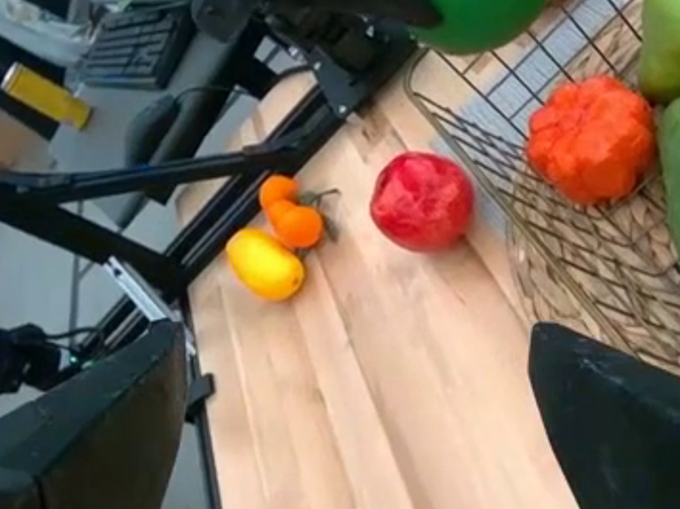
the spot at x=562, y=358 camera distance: 98 mm.
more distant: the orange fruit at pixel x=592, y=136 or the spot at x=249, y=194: The spot at x=249, y=194.
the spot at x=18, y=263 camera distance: 4195 mm.
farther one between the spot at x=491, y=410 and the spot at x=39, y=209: The spot at x=39, y=209.
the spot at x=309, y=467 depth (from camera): 530 mm.
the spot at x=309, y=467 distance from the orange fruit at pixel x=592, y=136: 344 mm.
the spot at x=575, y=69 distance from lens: 493 mm.
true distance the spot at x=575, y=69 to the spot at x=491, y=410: 272 mm.
